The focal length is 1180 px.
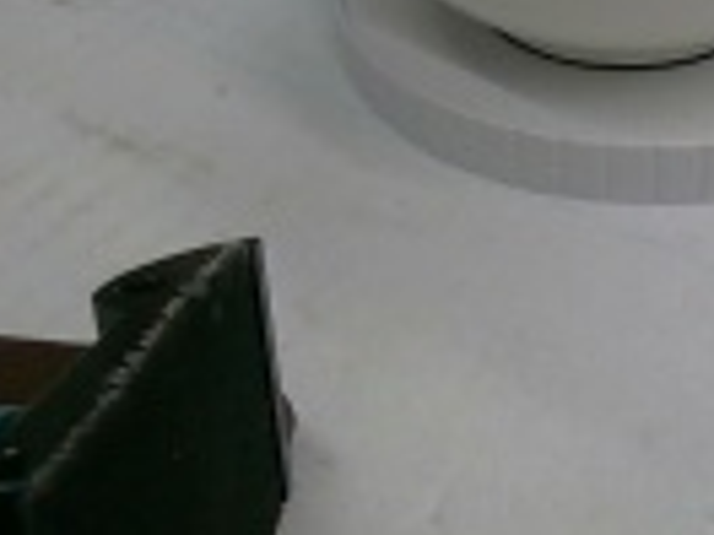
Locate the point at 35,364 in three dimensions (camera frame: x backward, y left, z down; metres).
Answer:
(-0.200, 0.049, 0.016)

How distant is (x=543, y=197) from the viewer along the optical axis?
256mm

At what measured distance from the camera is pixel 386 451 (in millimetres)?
210

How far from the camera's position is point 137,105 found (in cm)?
30.4

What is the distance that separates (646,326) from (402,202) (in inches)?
2.55

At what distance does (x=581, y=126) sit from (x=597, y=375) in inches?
2.44

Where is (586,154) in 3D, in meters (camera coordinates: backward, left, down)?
(-0.248, -0.049, -0.024)

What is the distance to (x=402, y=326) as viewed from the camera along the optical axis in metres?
0.232

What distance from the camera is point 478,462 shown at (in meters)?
0.204

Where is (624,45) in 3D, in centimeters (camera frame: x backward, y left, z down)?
(-24.3, -5.6, -4.6)

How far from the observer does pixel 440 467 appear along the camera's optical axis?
0.205m

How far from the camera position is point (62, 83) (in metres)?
0.317

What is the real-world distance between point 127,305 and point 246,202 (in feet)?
0.559

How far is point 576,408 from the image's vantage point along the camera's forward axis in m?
0.209

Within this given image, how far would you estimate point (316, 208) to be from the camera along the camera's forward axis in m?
0.264
